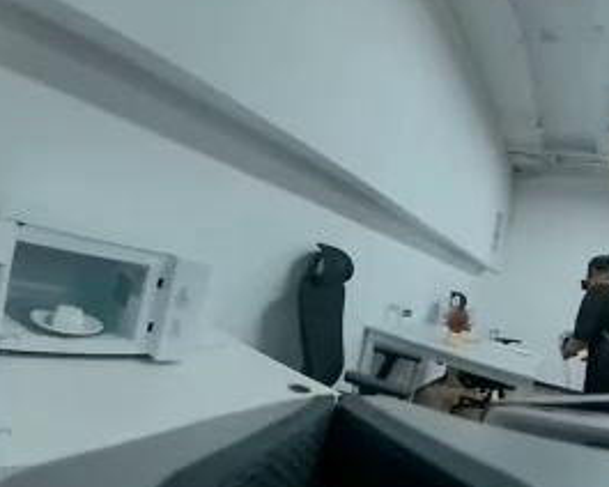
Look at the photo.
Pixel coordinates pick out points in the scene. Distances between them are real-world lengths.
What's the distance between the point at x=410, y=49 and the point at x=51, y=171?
Looks like 1.72m.
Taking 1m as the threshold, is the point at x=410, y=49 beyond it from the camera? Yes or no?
yes
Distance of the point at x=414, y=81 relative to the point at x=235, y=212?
It's about 1.26m.
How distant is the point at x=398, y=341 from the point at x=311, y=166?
My estimate is 1.10m.
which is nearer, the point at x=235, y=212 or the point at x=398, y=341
The point at x=235, y=212 is nearer.
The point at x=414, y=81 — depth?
I'd estimate 1.72m.
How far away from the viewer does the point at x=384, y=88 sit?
The point at x=384, y=88 sits about 1.51m away.
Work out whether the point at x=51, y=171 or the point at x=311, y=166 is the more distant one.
The point at x=311, y=166 is farther.
